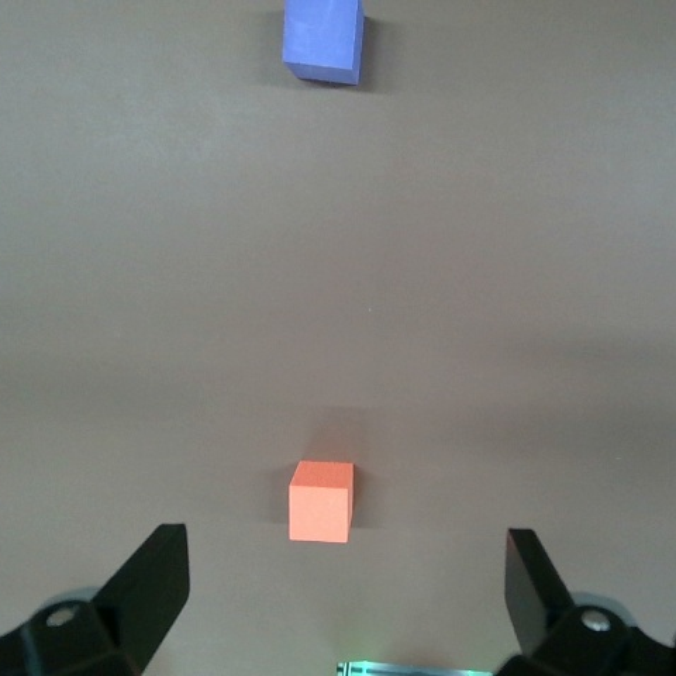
Looking at the orange block @ (321, 502), how wide is it? (Unit: centimetres) Number only. Answer: 6.6
For the log: distance between the orange block @ (321, 502) and the purple block @ (321, 38)? (Unit: centimetres) Number only. Answer: 43.2
Of the purple block @ (321, 38) and the orange block @ (321, 502), which lies nearer to the camera? Answer: purple block
